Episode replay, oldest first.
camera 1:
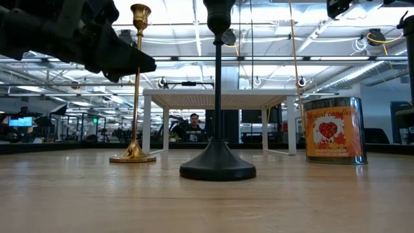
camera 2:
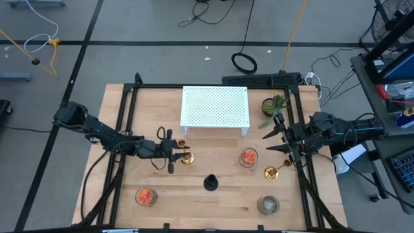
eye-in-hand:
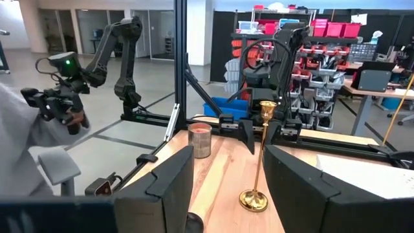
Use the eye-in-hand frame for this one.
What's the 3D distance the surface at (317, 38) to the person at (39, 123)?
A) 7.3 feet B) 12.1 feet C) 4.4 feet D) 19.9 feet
A)
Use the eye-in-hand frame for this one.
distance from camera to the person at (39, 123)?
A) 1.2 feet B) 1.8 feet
B)
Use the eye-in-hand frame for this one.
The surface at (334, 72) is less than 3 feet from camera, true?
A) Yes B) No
B)
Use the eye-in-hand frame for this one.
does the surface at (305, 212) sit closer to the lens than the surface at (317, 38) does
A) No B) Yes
B)
